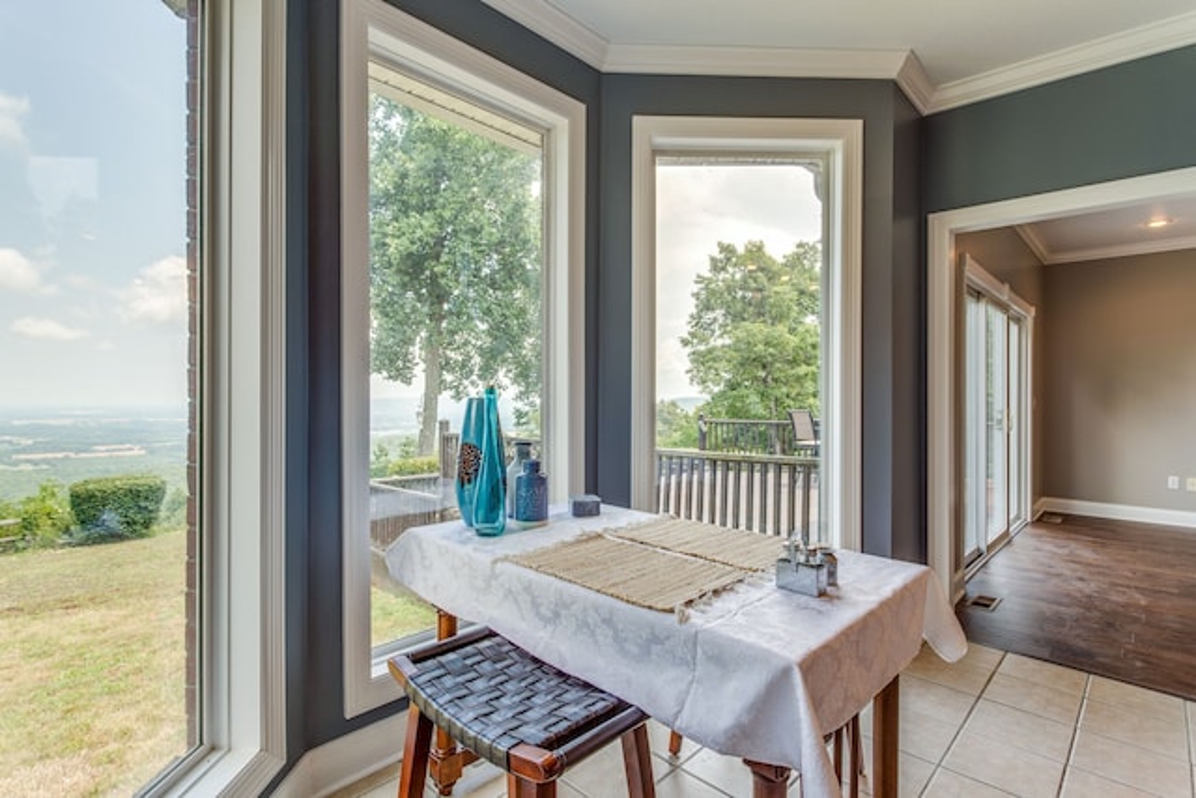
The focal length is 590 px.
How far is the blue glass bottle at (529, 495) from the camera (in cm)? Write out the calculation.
Endpoints: (532, 459), (531, 524)
Physical size ≈ 18.9 cm
Size in the image = sqrt((532 - 531)^2 + (524 - 459)^2) = 65 px
Distance from the camera = focal length * physical size / size in the image = 590 * 18.9 / 65 = 171.6 cm
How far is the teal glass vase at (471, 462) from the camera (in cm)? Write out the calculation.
Endpoints: (477, 396), (465, 524)
Physical size ≈ 35.9 cm
Size in the image = sqrt((477 - 465)^2 + (524 - 396)^2) = 129 px
Distance from the camera = focal length * physical size / size in the image = 590 * 35.9 / 129 = 164.2 cm
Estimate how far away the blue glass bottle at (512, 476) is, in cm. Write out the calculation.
Endpoints: (525, 438), (507, 516)
Physical size ≈ 23.5 cm
Size in the image = sqrt((525 - 507)^2 + (516 - 438)^2) = 80 px
Distance from the camera = focal length * physical size / size in the image = 590 * 23.5 / 80 = 173.3 cm
